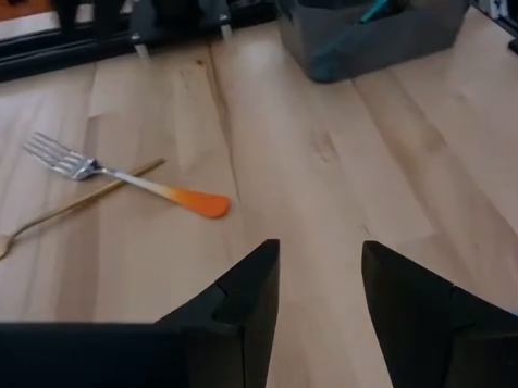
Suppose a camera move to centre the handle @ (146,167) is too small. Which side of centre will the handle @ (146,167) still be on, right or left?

left

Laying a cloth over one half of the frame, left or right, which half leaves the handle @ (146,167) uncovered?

right

